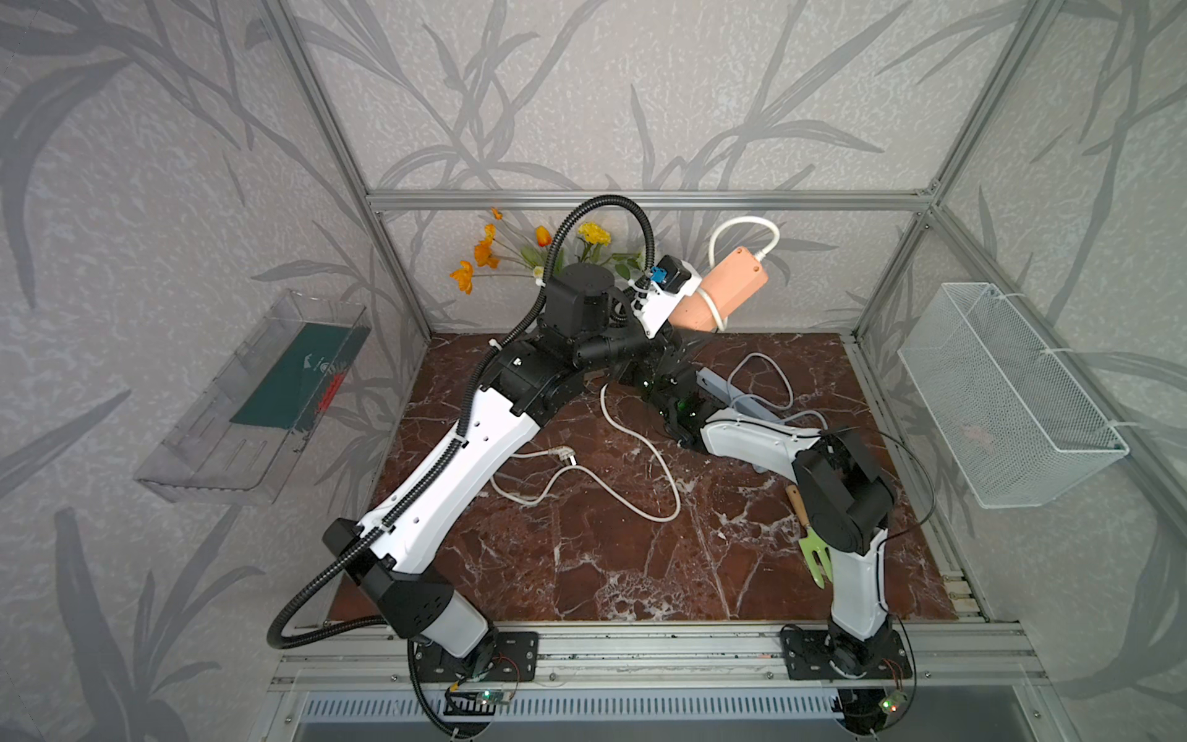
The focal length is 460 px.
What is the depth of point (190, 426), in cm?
59.7
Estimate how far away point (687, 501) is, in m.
0.931
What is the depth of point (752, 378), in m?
1.142
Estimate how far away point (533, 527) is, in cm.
89.3
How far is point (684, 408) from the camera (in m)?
0.739
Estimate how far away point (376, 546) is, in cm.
40.5
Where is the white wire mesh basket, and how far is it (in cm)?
(1025, 439), 62.6 cm
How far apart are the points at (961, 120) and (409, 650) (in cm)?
134.2
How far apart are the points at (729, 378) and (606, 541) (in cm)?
46.1
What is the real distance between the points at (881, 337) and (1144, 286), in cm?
59.5
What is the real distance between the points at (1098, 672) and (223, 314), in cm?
135.9
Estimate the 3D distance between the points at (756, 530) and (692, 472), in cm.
16.9
